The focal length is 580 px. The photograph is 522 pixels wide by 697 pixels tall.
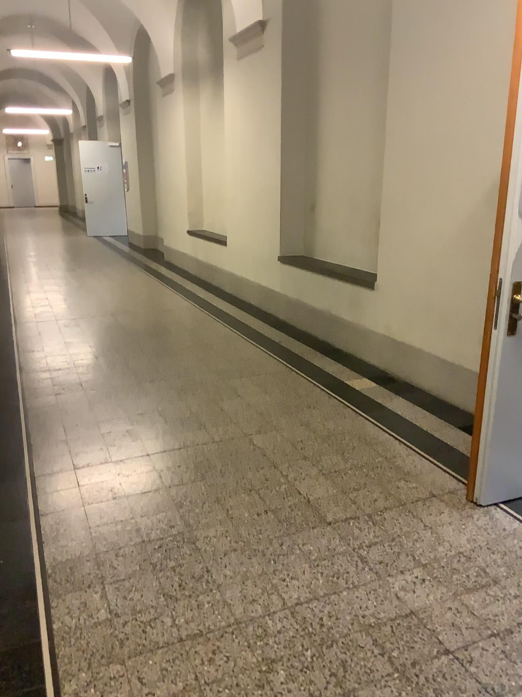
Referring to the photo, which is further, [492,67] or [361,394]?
[361,394]

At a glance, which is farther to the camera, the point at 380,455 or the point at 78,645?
the point at 380,455

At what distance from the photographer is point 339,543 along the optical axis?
2.50 meters

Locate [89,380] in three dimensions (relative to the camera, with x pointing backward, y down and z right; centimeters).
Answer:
(-442, 25, -130)

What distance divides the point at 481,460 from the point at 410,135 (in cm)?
245

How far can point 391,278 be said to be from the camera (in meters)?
4.55

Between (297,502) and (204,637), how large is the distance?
0.93 metres

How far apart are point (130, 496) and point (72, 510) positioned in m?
0.27

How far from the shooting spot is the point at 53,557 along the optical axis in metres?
2.41

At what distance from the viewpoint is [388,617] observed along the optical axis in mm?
2090

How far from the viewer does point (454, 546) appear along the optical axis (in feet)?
8.15

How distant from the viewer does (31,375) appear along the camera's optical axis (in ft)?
14.9

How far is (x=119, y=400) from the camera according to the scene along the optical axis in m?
4.06

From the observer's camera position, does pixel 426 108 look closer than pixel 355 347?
Yes

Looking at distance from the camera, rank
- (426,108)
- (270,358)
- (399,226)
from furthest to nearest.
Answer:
(270,358), (399,226), (426,108)

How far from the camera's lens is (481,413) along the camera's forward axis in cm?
265

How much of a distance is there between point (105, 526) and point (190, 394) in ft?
5.34

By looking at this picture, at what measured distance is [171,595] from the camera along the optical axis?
2.20 metres

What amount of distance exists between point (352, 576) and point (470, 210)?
2.40 m

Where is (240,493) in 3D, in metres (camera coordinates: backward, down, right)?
(-2.88, 0.71, -0.10)

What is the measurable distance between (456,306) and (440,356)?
408 millimetres

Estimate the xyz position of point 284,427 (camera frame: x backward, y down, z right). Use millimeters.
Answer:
(-3638, 493, 144)

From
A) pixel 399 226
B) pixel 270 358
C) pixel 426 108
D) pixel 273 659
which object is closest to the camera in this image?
pixel 273 659
